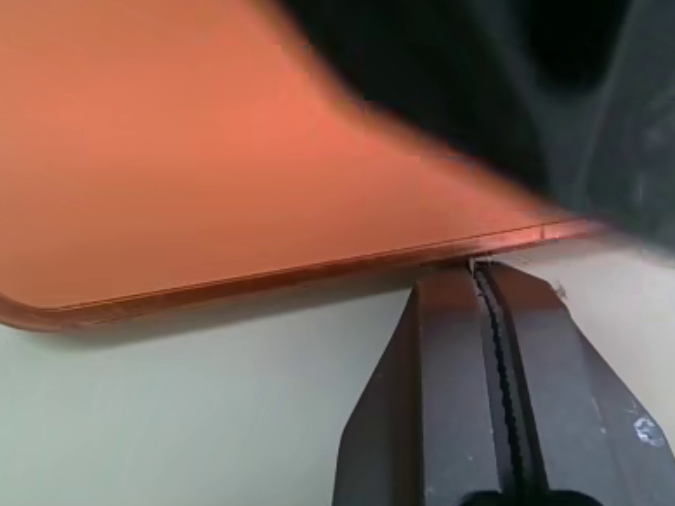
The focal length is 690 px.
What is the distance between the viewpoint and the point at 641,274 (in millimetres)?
110

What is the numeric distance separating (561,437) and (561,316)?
0.057 feet

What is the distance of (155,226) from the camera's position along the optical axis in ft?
0.28

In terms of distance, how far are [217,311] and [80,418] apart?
0.02 metres

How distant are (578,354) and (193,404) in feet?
0.16

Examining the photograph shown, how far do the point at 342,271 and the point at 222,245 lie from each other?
1.6 cm

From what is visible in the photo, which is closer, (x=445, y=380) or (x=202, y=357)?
(x=445, y=380)

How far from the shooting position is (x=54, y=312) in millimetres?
84

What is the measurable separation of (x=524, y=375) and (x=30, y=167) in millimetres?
58

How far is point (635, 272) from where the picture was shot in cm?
11.0

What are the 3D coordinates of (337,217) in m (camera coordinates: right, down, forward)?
(0.000, -0.005, 0.088)

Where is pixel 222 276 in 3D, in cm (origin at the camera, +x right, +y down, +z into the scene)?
(-1.4, 0.3, 8.7)

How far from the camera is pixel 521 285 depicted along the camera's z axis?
80mm

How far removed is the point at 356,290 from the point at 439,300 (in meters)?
0.02

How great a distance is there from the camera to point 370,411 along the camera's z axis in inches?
2.69

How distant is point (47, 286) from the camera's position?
0.08 metres

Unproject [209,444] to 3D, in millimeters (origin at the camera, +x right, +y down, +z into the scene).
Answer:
(-16, 24, 90)

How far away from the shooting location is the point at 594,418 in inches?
2.44

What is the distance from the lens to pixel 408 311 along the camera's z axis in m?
0.08
